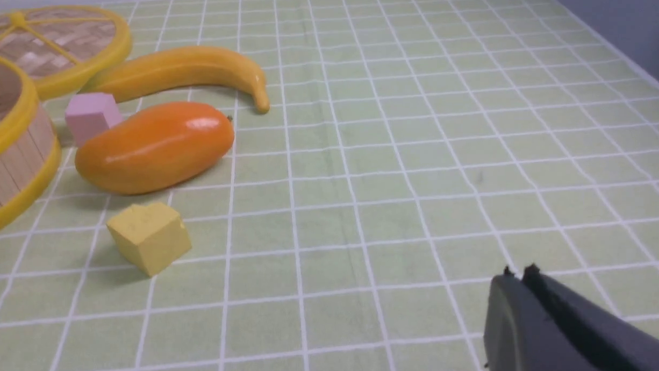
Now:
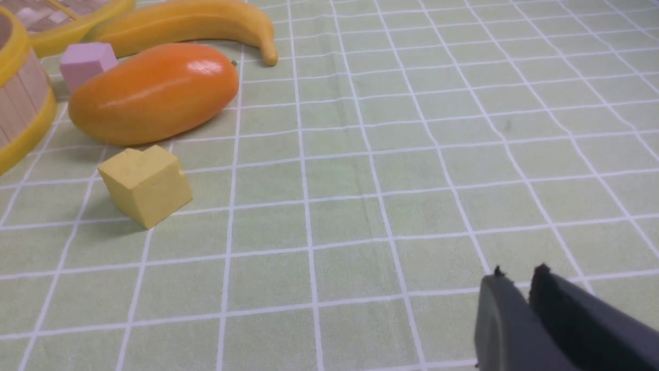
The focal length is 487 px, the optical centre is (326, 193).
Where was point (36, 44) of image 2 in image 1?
[40, 89]
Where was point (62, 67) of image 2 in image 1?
[66, 117]
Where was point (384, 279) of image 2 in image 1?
[367, 327]
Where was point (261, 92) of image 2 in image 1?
[254, 140]
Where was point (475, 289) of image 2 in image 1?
[448, 336]
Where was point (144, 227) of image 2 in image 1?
[148, 275]
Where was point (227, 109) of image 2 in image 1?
[223, 158]
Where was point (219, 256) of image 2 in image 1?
[217, 304]
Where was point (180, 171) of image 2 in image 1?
[181, 225]
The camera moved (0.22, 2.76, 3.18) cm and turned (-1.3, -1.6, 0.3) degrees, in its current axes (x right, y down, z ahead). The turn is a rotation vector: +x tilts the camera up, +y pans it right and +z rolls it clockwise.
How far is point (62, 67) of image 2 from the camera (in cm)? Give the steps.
Match in image 1: (66, 117)
Lens distortion: small
Without the rotation = (66, 117) rotated by (1.3, 1.6, -0.3) degrees = (82, 108)
Parallax in y = 108 - 67 = 41 px
Pixels from centre = 108 - 193 = -85 px
Depth = (focal length · move down - pixels from centre · move ahead) / parallax = (487 · 2.76 - (-85) · 3.18) / 41 = (1344.12 - (-270.3)) / 41 = 1614.42 / 41 = 39.4 cm
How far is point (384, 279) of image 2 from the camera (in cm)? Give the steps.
Match in image 1: (367, 327)
Lens distortion: small
Without the rotation = (367, 327) rotated by (1.3, 1.6, -0.3) degrees = (381, 315)
Parallax in y = 315 - 279 = 36 px
Pixels from centre = 315 - 193 = 122 px
Depth = (focal length · move down - pixels from centre · move ahead) / parallax = (487 · 2.76 - 122 · 3.18) / 36 = (1344.12 - 387.96) / 36 = 956.16 / 36 = 26.6 cm
